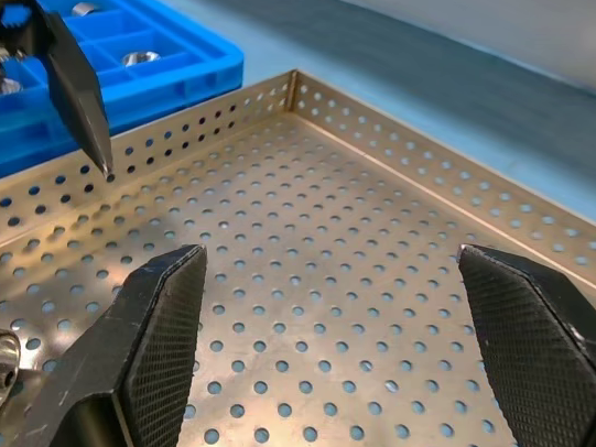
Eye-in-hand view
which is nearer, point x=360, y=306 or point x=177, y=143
Point x=360, y=306

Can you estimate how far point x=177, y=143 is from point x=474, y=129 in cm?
Approximately 27.7 centimeters

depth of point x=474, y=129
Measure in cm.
Approximately 41.2 centimeters

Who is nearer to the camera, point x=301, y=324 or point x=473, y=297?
Point x=473, y=297

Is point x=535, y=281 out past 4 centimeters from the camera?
Yes

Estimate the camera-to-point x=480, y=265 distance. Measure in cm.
Approximately 9.6 centimeters

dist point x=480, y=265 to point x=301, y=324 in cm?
Approximately 14.9 centimeters

